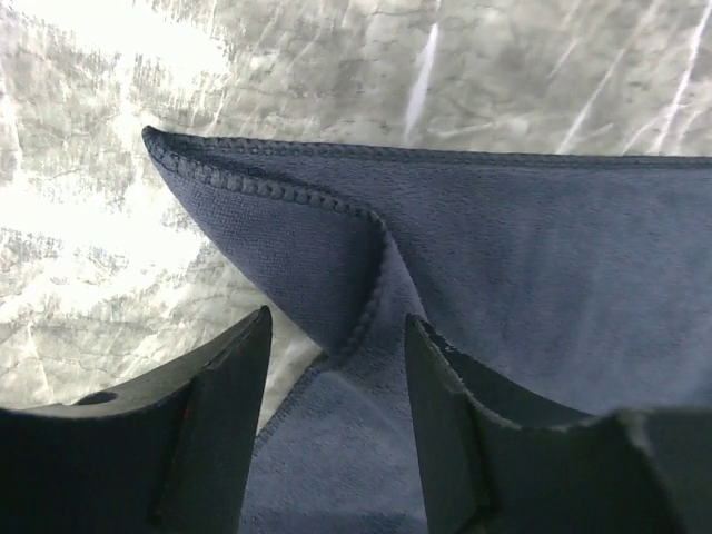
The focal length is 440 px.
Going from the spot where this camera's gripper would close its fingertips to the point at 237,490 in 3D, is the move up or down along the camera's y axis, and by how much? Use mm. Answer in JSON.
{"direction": "down", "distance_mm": 39}

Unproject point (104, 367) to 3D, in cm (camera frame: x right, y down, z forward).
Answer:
(-9.6, 3.8, 16.6)

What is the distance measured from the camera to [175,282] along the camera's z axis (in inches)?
6.17

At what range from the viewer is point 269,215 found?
0.146 metres

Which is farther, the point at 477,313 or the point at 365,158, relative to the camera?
the point at 477,313

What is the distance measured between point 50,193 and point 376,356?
12.7 centimetres

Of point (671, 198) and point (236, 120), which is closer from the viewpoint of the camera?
point (236, 120)

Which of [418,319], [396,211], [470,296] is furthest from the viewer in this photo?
[470,296]

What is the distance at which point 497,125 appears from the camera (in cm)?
15.3

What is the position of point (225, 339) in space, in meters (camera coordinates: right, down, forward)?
(-0.034, 0.018, 0.113)

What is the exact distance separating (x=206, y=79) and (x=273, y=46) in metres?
0.023

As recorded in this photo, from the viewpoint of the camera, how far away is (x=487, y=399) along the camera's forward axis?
7.6 centimetres

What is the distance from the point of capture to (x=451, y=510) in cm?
8.0

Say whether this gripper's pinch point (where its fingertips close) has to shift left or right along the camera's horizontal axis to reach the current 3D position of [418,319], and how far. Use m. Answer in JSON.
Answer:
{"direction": "right", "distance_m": 0.026}

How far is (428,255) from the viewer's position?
6.57 inches

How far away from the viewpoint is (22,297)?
15.0 centimetres

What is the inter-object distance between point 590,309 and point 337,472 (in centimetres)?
13.8

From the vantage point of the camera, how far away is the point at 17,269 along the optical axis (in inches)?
5.75

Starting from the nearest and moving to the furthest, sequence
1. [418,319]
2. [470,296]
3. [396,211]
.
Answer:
[418,319], [396,211], [470,296]

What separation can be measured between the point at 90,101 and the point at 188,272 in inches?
2.41

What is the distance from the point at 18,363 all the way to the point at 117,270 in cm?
5.4

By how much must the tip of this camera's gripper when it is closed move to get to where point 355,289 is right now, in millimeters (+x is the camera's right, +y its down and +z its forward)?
(6, -10, 13)

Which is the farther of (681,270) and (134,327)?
(681,270)

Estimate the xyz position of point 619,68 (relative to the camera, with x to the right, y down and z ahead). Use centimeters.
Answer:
(9.3, -7.1, 15.2)

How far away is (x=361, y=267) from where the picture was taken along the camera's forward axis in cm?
16.0

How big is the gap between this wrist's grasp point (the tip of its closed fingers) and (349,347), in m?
0.025
